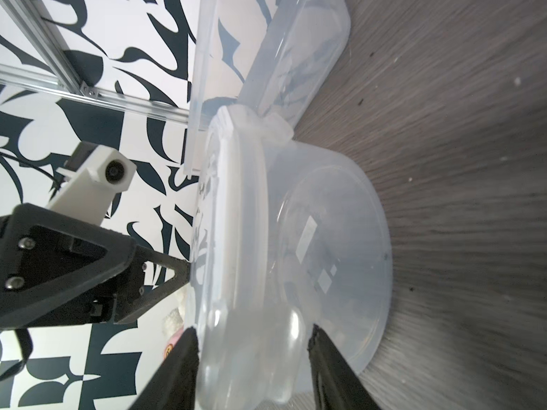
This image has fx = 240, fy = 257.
### Is the surface at (126, 135) more in the foreground than the surface at (469, 92)?
[A] Yes
[B] No
[B]

### Is the surface at (480, 318) more in the foreground than the surface at (128, 401)?
[A] Yes
[B] No
[A]

### Is the surface at (371, 66) more in the foreground than the surface at (451, 175)?
[A] No
[B] Yes
[A]

### Distance, the surface at (480, 318) to the surface at (371, 66)?
[A] 20.2 cm
[B] 13.2 cm
[B]

